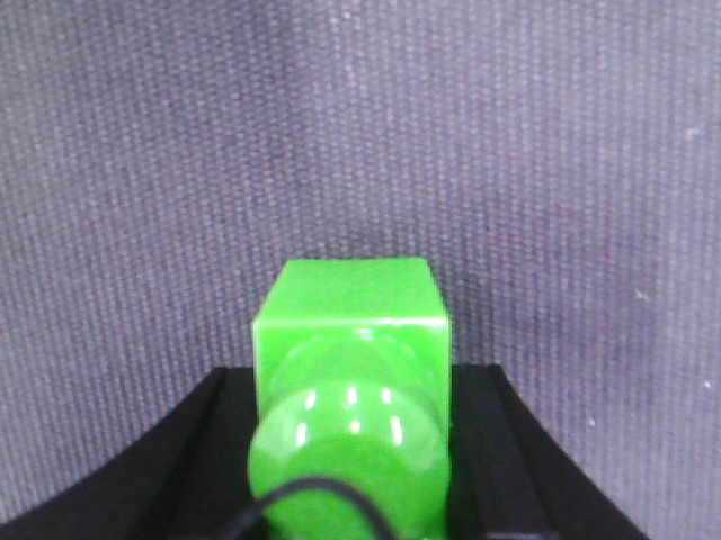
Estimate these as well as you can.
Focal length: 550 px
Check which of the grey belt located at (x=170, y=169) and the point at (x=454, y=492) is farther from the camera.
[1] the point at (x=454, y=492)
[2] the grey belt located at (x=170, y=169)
2
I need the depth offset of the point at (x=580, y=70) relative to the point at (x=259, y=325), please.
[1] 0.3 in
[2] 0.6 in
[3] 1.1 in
3
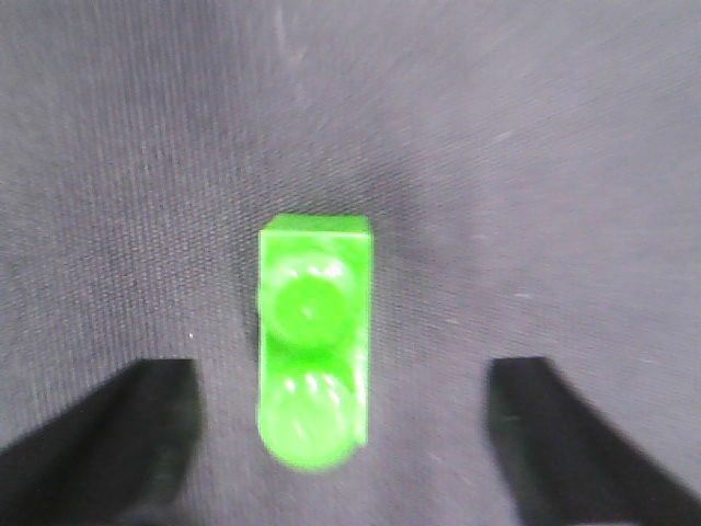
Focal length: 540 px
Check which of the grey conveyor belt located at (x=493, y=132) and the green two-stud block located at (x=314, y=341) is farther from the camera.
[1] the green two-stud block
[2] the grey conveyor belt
2
